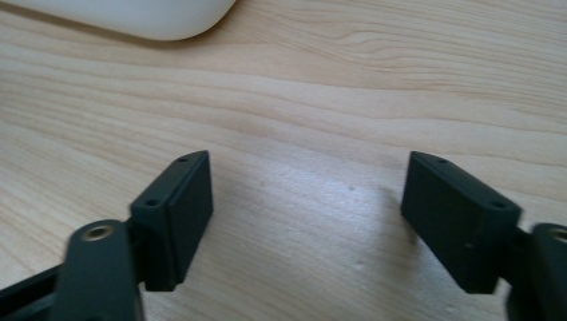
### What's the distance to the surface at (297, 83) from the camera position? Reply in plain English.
It's roughly 13.3 cm from the lens.

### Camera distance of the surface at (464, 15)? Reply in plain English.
Estimated at 15.5 cm.

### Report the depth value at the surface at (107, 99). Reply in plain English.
Depth: 12.9 cm.

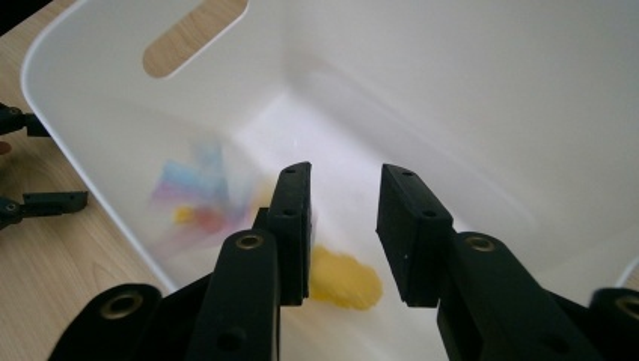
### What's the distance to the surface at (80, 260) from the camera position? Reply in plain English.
It's roughly 26.3 cm from the lens.

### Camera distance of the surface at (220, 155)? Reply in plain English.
Estimated at 27.2 cm.

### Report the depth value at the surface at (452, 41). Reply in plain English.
Depth: 18.4 cm.

